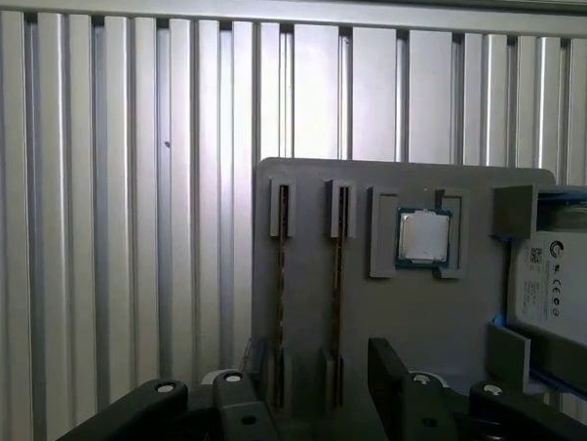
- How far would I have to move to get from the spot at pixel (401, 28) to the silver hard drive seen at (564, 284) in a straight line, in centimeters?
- 18.9 cm.
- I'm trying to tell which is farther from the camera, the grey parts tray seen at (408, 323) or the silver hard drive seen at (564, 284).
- The grey parts tray.
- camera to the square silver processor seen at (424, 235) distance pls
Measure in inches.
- 9.6 in.
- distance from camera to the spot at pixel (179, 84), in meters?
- 0.249 m.
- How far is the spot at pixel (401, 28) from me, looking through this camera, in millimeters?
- 262 mm.
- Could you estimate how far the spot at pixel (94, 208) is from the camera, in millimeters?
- 246 mm.
